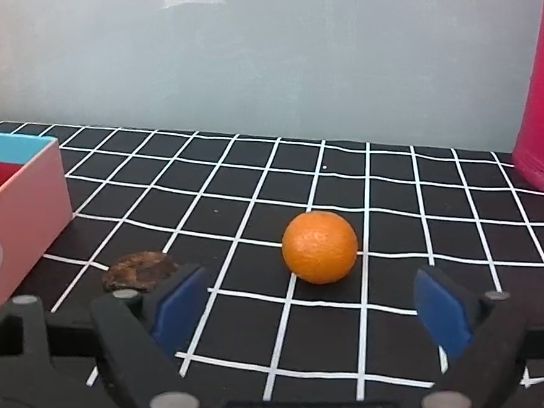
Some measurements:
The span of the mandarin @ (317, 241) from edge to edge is 0.04 m.
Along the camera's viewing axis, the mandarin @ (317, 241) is 0.23 m out.
